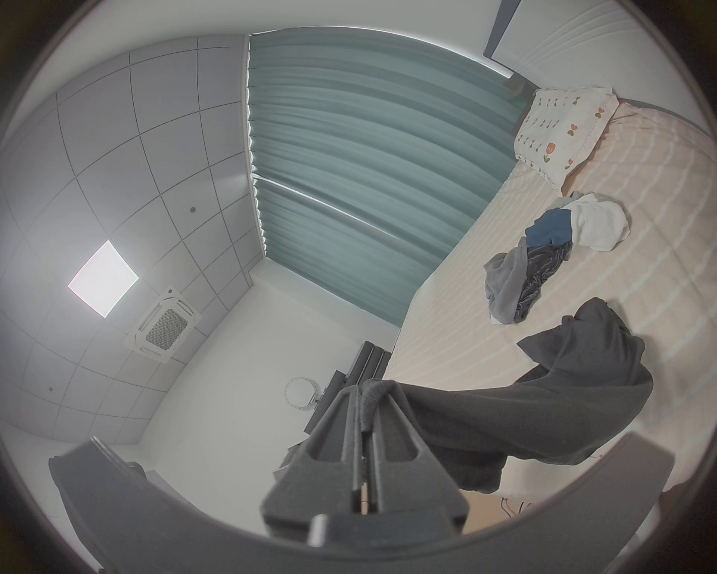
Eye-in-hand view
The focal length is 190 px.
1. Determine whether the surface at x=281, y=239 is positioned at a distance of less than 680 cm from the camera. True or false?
True
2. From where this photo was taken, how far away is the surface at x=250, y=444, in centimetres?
215.4 cm
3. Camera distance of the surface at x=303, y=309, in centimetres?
325.4 cm
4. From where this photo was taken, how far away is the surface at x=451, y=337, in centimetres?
84.3 cm
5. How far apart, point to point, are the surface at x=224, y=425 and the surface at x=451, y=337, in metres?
3.381 m
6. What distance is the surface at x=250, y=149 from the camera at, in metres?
1.859 m
